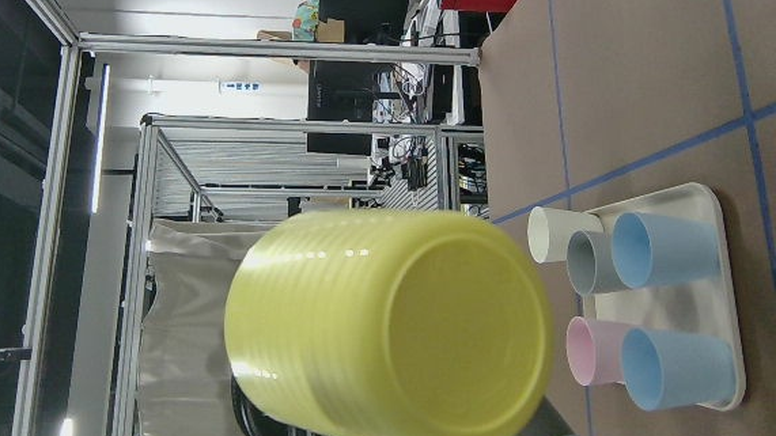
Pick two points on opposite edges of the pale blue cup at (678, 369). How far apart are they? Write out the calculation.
Real span: about 6.8 cm
Edge pixels: (678, 332), (678, 406)
Span in the image = 406 - 332 = 74 px
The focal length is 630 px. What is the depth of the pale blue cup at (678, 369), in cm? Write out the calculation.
Depth = focal length * real span / span in the image = 630 * 6.8 / 74 = 57.9 cm
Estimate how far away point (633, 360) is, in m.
0.628
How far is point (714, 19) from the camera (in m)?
0.640
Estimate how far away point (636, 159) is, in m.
0.780
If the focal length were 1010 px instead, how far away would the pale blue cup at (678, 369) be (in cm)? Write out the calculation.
Depth = focal length * real span / span in the image = 1010 * 6.8 / 74 = 92.8 cm
